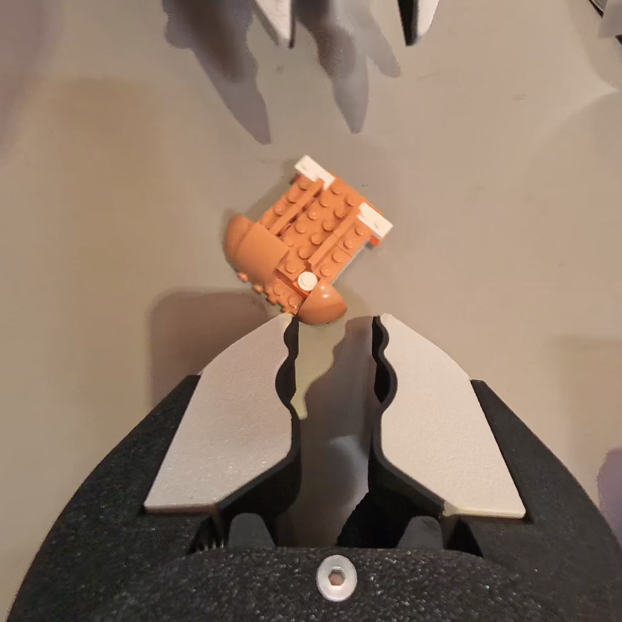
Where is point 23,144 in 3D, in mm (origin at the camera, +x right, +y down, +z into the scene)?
(-123, -71, 166)

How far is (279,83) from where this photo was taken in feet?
0.608

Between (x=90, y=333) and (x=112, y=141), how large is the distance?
88 mm

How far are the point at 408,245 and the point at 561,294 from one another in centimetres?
8.4

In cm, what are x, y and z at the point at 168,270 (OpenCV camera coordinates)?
(-6.0, -1.6, 15.6)

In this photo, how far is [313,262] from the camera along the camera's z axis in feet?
0.459

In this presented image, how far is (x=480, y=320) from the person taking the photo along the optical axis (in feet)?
0.525

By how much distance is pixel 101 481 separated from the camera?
67 mm

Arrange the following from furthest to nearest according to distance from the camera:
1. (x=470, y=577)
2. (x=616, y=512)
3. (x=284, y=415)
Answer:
(x=616, y=512)
(x=284, y=415)
(x=470, y=577)

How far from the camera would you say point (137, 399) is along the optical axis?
0.140 m

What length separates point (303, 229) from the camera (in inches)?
5.79

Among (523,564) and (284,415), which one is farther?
(284,415)

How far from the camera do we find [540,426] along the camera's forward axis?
0.485 feet

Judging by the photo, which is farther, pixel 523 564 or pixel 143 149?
pixel 143 149

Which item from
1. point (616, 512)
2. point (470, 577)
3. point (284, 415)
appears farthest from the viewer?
point (616, 512)

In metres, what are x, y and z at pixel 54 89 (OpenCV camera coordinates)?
(-0.114, -0.098, 0.174)

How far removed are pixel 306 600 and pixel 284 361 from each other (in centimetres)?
6.1

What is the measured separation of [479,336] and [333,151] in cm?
11.6

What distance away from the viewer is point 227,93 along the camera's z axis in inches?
7.14

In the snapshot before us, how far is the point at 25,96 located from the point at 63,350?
11.7cm

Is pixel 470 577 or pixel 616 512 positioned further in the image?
pixel 616 512

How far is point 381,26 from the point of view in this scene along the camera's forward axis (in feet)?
0.658

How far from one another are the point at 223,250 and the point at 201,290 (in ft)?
0.068
